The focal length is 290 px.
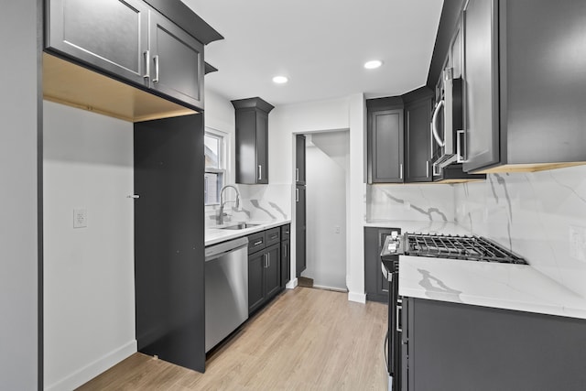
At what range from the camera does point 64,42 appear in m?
1.18

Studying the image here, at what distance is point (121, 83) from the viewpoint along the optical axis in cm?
150

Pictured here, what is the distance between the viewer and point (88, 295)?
198 cm

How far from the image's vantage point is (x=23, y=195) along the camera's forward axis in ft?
3.53

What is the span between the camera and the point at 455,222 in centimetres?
351

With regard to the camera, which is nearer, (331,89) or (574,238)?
(574,238)

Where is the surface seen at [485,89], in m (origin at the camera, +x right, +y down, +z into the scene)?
(0.69, -0.38, 1.05)

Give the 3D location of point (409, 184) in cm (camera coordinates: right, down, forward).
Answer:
(149, -14, 372)

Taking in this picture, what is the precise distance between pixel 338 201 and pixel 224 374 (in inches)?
115

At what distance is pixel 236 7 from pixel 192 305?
201 cm

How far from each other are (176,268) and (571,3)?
93.7 inches

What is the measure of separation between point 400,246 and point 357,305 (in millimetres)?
1621

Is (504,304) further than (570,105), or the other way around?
(504,304)

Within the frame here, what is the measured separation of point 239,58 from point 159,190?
130cm

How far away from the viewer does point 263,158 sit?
12.4 ft

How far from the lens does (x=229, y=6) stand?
70.9 inches

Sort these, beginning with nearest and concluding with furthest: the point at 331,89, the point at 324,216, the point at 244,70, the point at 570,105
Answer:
1. the point at 570,105
2. the point at 244,70
3. the point at 331,89
4. the point at 324,216

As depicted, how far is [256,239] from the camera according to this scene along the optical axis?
118 inches

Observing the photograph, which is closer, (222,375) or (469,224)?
(222,375)

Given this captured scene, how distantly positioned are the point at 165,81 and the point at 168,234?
1.07 metres

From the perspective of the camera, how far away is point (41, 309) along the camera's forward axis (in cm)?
108

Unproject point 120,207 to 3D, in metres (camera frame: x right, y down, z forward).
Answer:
(-1.30, 0.09, 2.20)

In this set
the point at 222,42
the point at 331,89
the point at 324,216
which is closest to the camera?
the point at 222,42
